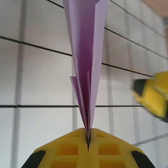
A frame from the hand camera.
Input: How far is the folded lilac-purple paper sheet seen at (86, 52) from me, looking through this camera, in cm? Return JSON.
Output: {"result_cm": 9.2}
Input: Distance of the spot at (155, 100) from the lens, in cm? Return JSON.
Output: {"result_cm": 18.6}
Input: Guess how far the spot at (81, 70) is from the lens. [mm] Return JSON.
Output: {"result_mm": 89}
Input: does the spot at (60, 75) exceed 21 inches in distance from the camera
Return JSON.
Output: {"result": false}
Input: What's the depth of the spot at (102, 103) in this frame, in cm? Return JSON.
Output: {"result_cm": 30.7}
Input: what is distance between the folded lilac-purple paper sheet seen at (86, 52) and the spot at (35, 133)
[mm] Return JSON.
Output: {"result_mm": 170}
